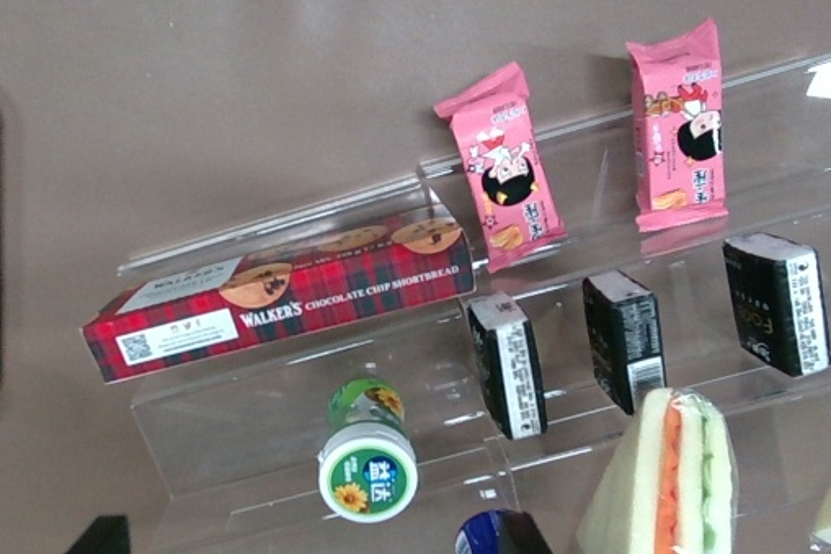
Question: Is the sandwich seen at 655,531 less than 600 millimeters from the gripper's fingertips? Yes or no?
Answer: yes

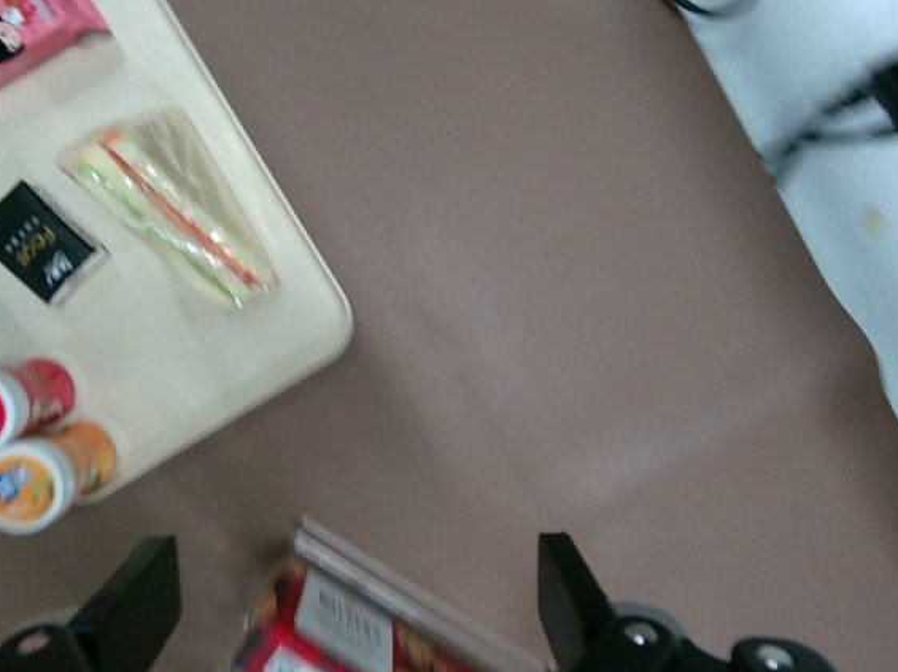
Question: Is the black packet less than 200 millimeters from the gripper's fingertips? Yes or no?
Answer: no

